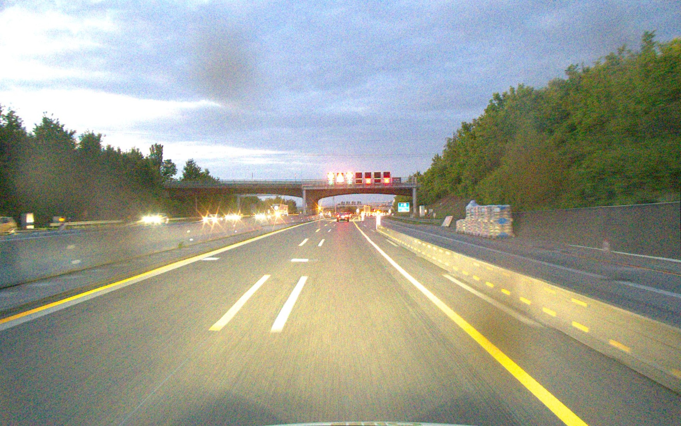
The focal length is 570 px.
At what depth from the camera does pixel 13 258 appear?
10994 millimetres

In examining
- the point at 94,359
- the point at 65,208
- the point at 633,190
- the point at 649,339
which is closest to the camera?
the point at 649,339

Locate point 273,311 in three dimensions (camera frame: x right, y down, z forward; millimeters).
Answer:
(-1121, 1499, 8876)

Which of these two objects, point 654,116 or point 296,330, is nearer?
point 296,330

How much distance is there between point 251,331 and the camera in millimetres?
7383

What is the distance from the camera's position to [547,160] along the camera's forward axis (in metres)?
32.5

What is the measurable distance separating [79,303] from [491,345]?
6.66 m

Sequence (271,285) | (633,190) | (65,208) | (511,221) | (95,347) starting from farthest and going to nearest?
1. (65,208)
2. (511,221)
3. (633,190)
4. (271,285)
5. (95,347)

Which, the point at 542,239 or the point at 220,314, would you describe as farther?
the point at 542,239

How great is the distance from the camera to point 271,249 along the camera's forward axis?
23136mm

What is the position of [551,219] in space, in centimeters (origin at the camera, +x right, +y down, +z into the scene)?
(995, 44, 2780)

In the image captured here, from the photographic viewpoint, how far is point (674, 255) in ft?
56.3

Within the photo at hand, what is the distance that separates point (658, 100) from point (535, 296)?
81.6 feet

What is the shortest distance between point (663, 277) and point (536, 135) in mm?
26141

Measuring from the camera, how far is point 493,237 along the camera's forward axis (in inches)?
1267

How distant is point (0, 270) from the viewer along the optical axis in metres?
10.5

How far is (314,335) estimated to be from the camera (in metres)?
7.15

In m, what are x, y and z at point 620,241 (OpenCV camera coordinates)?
(9.85, 1.10, 20.59)

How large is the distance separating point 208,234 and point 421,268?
14.3 m

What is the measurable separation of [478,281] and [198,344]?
6866 mm

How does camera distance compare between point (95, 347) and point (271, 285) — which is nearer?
point (95, 347)

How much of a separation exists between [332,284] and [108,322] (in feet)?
17.1

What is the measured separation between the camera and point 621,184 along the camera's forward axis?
22.4 m
